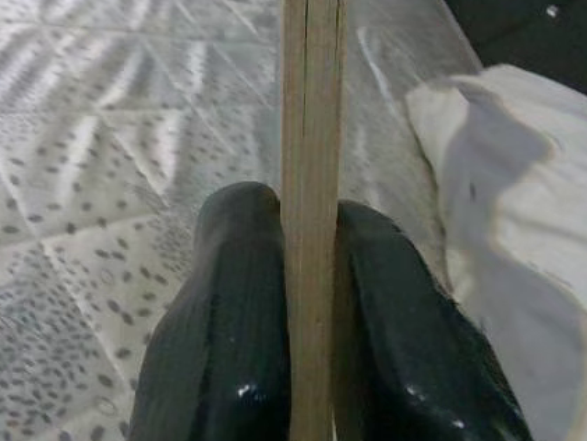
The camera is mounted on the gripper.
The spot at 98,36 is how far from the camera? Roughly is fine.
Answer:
roughly 49 centimeters
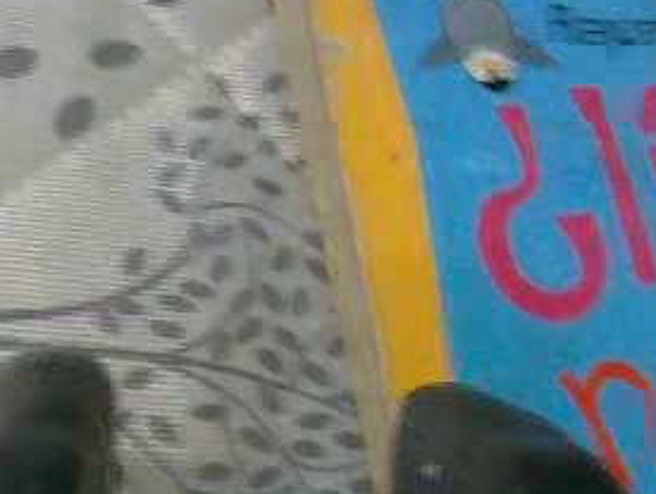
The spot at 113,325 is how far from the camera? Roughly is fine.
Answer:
roughly 14 centimeters
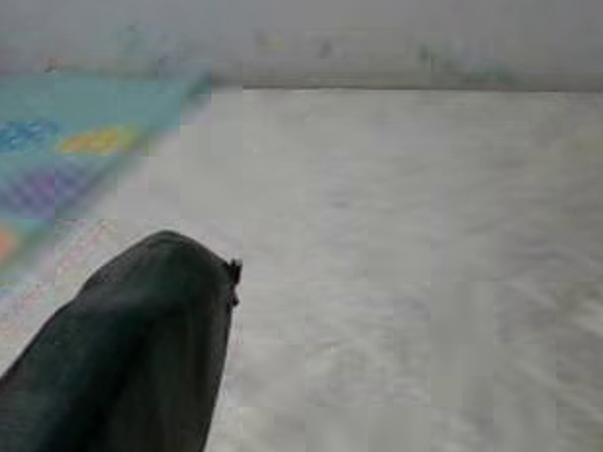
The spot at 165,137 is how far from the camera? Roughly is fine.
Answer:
roughly 131 centimeters
